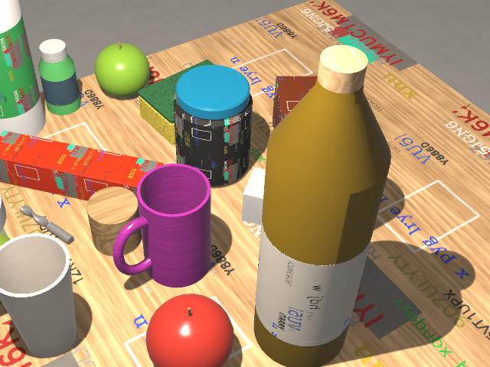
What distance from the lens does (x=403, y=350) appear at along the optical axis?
0.646 metres

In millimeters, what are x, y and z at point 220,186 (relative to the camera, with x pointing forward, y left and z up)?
(785, 28, -4)

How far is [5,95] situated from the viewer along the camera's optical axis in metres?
0.772

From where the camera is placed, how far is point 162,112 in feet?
2.660

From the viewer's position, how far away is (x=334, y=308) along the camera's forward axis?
565mm

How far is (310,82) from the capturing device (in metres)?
0.810

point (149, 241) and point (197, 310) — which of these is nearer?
point (197, 310)

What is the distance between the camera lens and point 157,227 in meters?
0.625

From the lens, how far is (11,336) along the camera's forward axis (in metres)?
0.643

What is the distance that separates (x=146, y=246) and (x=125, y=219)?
0.038 metres

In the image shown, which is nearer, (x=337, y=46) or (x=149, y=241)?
(x=337, y=46)

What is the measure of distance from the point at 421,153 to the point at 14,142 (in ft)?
1.550

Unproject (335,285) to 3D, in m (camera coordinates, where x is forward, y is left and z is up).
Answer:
(0.540, -0.071, -0.080)

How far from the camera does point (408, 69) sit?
952 mm

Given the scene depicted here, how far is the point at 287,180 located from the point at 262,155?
1.162 ft

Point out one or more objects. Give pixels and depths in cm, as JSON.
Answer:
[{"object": "jar", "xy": [213, 122], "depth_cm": 71.4}, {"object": "cylinder", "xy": [112, 218], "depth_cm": 67.9}]

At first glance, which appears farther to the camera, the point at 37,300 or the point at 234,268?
the point at 234,268

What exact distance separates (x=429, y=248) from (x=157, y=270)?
0.287 m
